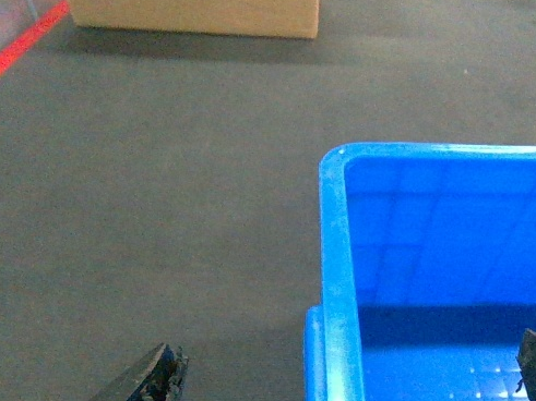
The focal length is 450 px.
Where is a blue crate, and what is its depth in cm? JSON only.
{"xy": [459, 247], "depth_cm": 33.2}
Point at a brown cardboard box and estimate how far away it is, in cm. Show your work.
Location: (286, 14)
Endpoints: (72, 15), (318, 15)
Apparent size = 318 - 72 = 246 px
True size: about 43.2 cm
Distance from the camera = focal length * true size / apparent size = 450 * 43.2 / 246 = 79.0 cm
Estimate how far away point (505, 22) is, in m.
1.033
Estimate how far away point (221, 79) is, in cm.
73.6
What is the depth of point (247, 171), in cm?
55.5
